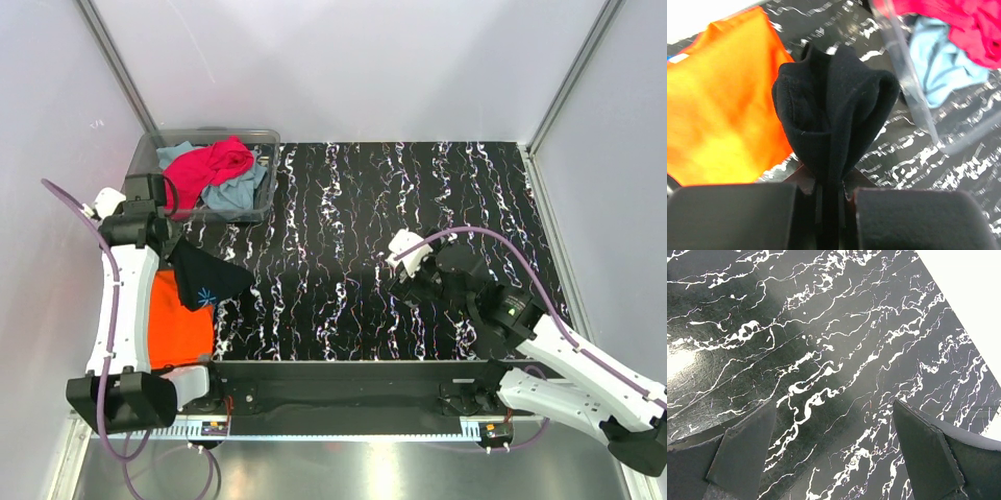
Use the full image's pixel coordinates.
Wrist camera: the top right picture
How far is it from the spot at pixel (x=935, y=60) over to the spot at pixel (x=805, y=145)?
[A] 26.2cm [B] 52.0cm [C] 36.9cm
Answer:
[C]
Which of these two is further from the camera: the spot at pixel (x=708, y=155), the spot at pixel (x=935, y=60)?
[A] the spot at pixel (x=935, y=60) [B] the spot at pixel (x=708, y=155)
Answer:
[A]
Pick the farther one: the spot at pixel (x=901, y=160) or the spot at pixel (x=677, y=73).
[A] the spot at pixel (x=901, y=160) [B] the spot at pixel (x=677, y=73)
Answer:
[A]
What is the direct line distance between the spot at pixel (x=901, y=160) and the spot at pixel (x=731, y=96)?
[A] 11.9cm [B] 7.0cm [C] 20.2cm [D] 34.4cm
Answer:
[D]
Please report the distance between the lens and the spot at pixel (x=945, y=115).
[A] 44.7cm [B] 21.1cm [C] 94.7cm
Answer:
[A]
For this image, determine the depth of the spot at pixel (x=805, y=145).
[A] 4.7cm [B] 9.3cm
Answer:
[B]
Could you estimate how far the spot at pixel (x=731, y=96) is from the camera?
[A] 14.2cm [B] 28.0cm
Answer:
[B]
